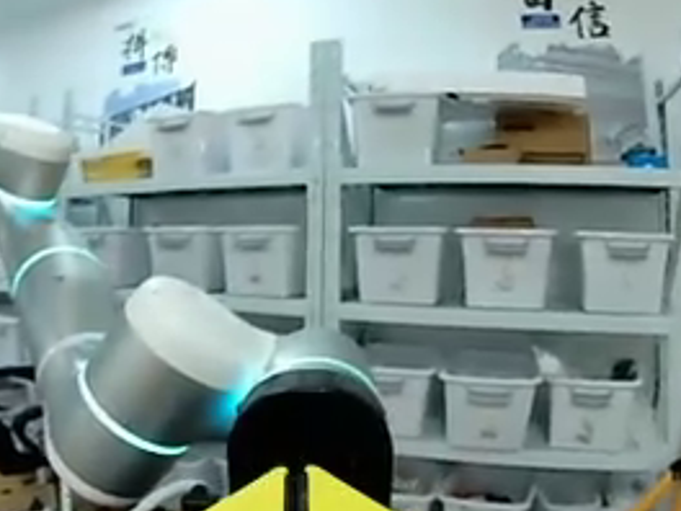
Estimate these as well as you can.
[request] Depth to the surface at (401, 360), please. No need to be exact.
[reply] about 174 centimetres
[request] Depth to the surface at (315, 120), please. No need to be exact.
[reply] about 169 centimetres
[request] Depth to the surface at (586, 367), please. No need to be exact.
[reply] about 177 centimetres
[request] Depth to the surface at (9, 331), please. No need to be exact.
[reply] about 221 centimetres
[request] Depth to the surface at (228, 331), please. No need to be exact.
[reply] about 37 centimetres
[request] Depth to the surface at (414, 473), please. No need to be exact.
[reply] about 184 centimetres
